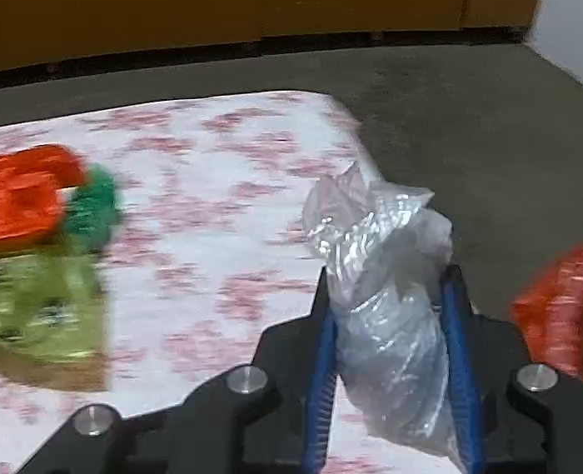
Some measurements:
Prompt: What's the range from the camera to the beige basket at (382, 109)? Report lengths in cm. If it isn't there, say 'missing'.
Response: missing

Prompt: Is a red plastic bag visible?
Response: Yes.

Prompt: Where in the image do you see a small green wrapper, and how far from the camera (in cm)? If it isn't there, say 'missing'.
Response: (96, 205), 32.6 cm

